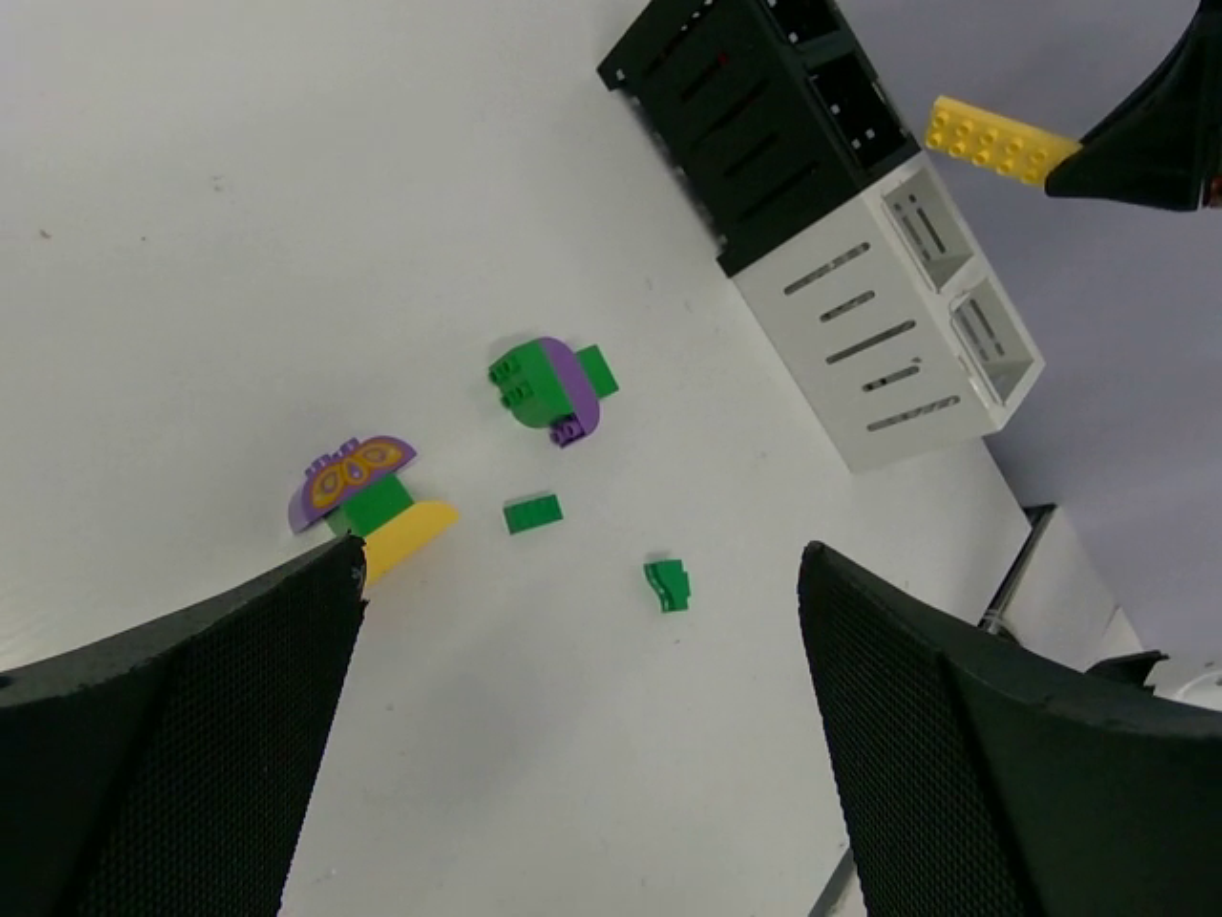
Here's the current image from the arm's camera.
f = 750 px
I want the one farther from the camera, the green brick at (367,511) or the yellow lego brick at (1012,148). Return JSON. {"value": "yellow lego brick"}
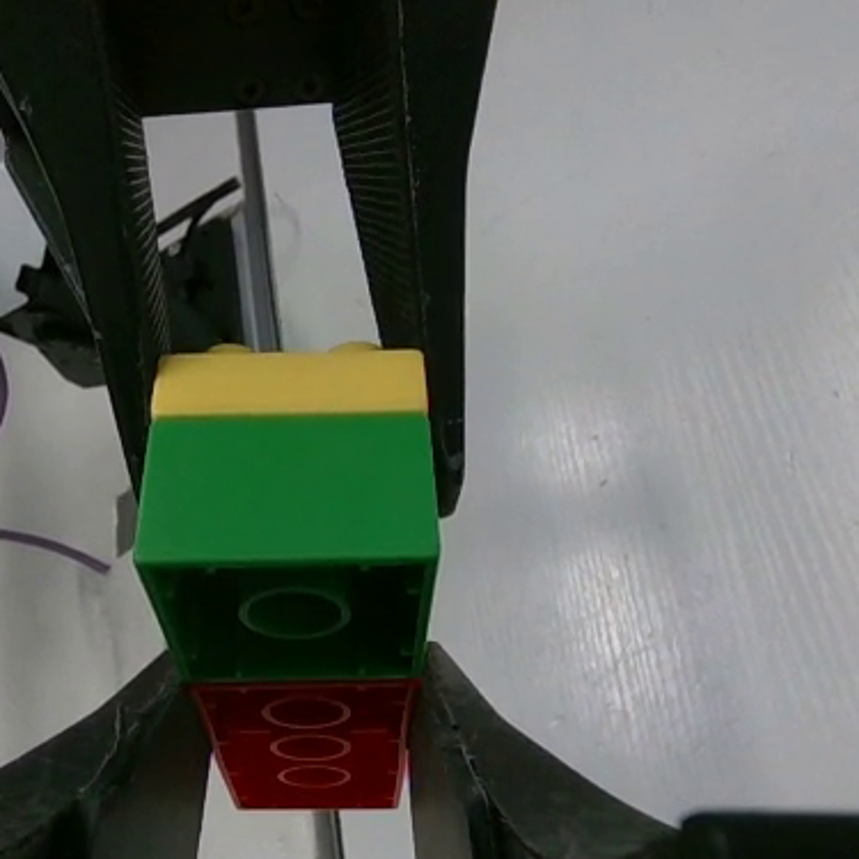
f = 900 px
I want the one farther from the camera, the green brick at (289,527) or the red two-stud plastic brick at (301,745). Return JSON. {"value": "red two-stud plastic brick"}
